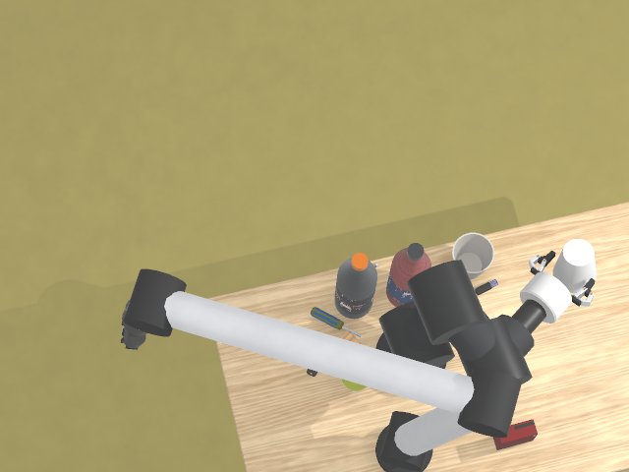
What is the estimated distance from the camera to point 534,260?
3.569 meters

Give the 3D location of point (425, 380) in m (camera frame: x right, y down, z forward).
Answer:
(0.177, 0.231, 3.139)

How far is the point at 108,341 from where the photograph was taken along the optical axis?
4.615 m

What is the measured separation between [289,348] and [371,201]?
1.563 metres

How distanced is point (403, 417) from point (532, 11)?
1.558 m

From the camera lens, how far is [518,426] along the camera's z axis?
3713 millimetres

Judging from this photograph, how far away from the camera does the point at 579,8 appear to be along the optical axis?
4865mm

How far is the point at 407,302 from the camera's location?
149.32 inches

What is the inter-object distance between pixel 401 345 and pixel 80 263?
4.239 feet

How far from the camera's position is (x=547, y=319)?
11.598 feet

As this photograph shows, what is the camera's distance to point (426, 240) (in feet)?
15.408

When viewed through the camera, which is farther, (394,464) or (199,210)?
(199,210)

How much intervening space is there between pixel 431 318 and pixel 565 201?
1410 mm

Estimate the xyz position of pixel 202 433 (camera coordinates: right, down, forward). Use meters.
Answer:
(-0.260, 0.459, 4.561)

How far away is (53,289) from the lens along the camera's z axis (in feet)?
15.245

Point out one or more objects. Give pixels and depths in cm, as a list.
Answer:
- cup [575,265]: 352.5 cm
- box [517,435]: 370.8 cm

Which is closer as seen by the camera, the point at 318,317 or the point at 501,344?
the point at 501,344

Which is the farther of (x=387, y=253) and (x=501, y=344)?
(x=387, y=253)
